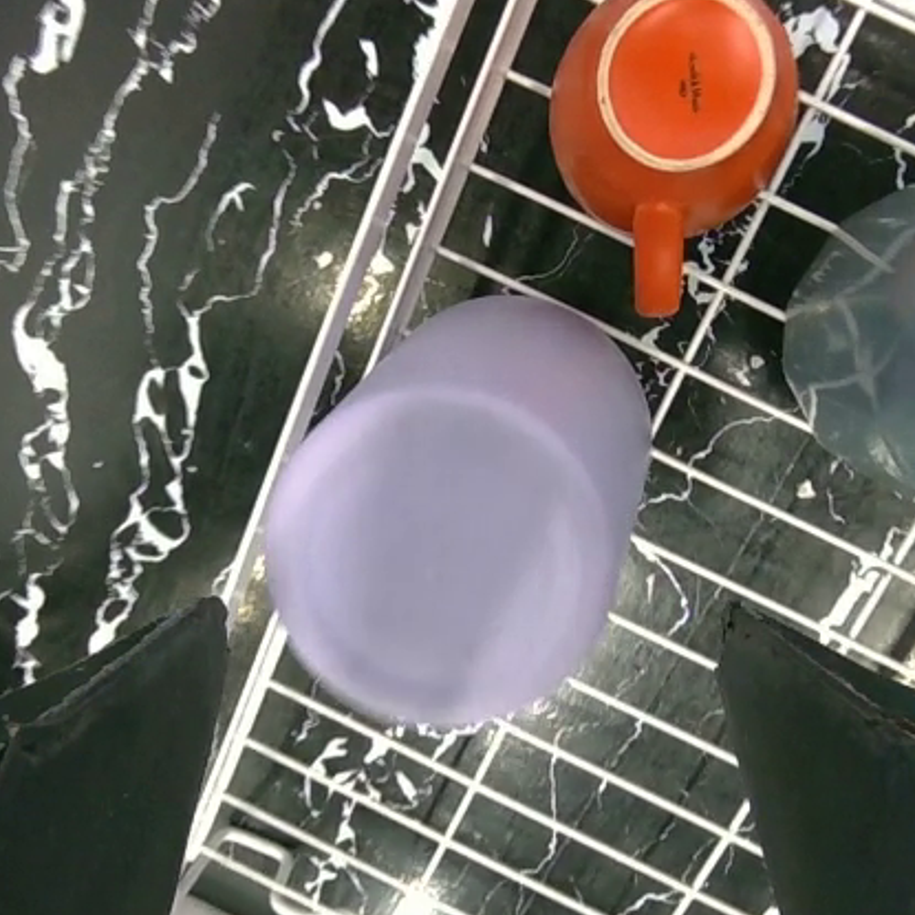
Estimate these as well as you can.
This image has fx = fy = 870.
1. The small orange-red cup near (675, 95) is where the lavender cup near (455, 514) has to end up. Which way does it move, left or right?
Right
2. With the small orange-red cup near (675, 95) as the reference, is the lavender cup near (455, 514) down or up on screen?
Down
